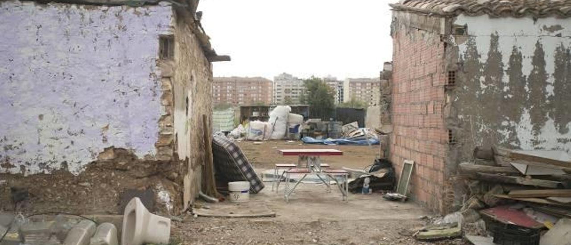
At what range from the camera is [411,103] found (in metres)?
9.90

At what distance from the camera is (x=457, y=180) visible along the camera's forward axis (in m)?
7.92

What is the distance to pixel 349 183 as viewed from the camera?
11.4m

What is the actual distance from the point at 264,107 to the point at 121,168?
30.2m

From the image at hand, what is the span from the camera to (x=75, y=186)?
7.35 metres

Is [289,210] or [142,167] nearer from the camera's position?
[142,167]

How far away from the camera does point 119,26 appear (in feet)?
24.0

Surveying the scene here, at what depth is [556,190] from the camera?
6.68 meters

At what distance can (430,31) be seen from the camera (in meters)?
8.65

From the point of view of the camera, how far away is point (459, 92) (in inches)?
313

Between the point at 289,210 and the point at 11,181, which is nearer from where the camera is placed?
the point at 11,181

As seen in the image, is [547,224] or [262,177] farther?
[262,177]

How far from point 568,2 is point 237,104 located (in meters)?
55.9

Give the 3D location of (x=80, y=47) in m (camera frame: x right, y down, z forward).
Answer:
(-2.66, -0.97, 7.32)

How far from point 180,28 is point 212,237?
298 centimetres

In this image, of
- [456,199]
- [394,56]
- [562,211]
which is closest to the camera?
[562,211]

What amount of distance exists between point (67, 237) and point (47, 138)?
1.77 m

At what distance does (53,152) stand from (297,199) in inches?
172

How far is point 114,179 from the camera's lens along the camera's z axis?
735cm

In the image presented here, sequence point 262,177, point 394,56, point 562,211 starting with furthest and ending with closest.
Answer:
point 262,177
point 394,56
point 562,211

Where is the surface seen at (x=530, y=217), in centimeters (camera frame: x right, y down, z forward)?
(295, 115, 678)

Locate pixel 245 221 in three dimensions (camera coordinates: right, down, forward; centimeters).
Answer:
(-56, 138, 791)

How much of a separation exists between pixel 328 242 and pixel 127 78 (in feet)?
10.9
